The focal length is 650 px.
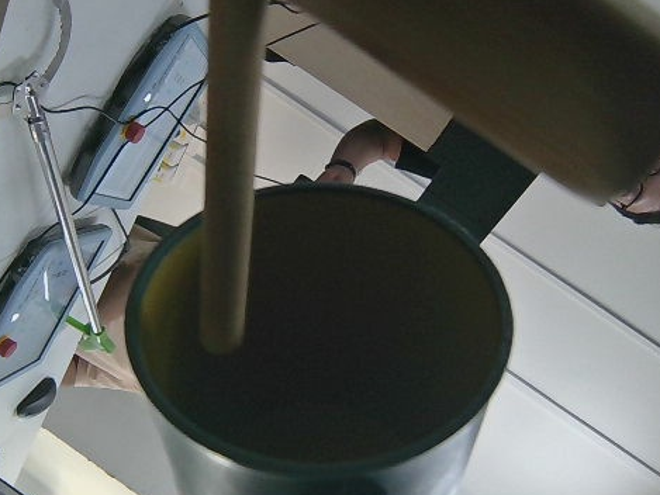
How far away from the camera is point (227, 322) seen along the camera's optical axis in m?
0.131

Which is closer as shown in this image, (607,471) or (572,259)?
(572,259)

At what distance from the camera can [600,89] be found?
0.084 metres

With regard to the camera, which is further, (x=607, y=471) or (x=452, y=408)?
(x=607, y=471)

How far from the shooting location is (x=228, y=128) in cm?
10.3

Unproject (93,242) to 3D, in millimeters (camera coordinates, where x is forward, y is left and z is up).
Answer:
(1053, 386, 8)

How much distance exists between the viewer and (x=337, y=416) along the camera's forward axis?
0.197 meters

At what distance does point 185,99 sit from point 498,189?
504 millimetres

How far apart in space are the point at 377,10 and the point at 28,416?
4.805ft

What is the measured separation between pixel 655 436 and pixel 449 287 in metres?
2.695

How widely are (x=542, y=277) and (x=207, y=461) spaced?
2.357 m

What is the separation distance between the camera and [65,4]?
2.123 ft

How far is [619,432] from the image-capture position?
2505mm

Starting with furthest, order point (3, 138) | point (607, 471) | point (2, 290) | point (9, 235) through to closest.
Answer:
point (607, 471) > point (2, 290) > point (9, 235) > point (3, 138)

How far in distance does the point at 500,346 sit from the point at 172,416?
6.8 centimetres

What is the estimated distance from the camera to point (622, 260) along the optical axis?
2.246 metres

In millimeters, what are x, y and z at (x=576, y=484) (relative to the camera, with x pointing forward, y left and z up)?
(2651, -990, -956)

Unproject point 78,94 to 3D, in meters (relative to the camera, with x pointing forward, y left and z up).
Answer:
(0.785, 0.304, 0.185)

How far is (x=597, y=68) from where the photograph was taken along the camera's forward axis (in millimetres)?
83

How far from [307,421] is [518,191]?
869mm

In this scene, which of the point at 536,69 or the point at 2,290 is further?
the point at 2,290

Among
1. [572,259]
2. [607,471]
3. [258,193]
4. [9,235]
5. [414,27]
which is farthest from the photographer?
[607,471]

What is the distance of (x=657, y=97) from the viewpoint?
3.33 inches
